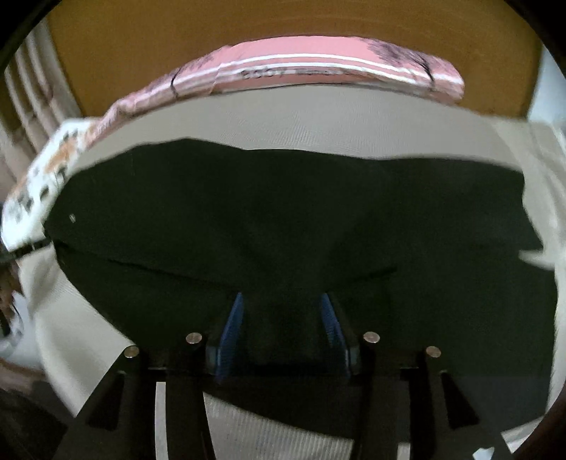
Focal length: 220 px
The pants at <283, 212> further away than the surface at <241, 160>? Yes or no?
no
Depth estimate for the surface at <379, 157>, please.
Around 21.7 cm.
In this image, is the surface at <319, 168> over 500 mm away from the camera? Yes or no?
no
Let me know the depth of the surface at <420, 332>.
I'd estimate 12.0 cm.
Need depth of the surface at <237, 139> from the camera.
It's 27.0 cm away.
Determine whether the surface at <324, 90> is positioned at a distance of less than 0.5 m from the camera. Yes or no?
yes
